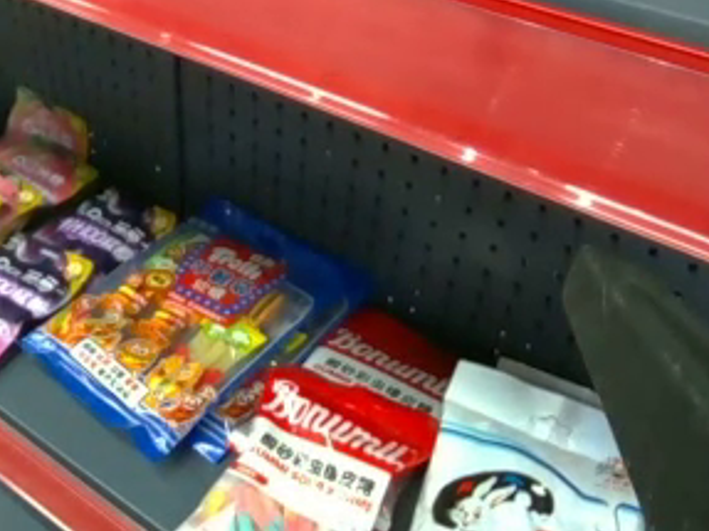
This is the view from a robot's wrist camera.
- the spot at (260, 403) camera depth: 57.4 centimeters
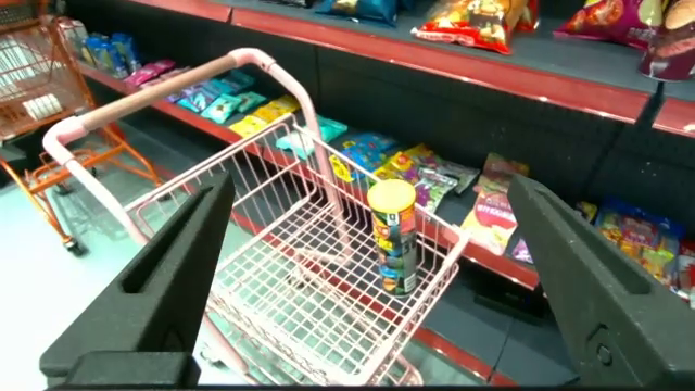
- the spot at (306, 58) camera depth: 118.0 centimeters
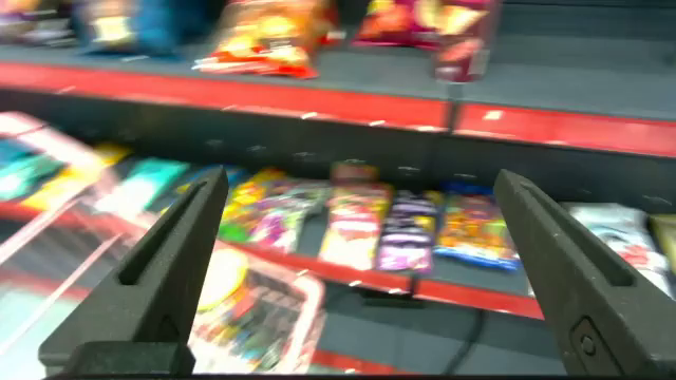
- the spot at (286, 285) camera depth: 52.0 centimeters
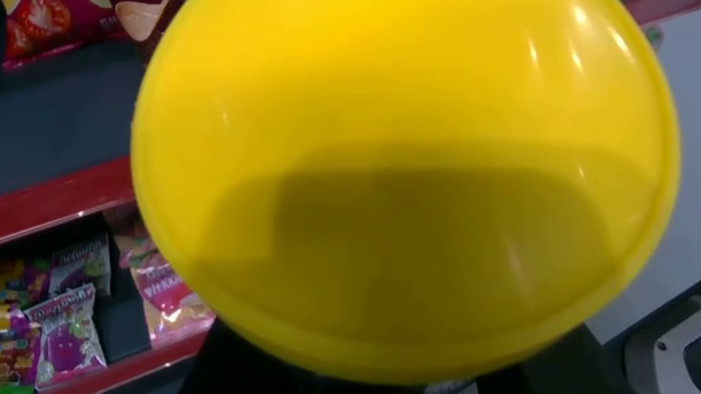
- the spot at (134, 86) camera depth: 44.2 centimeters
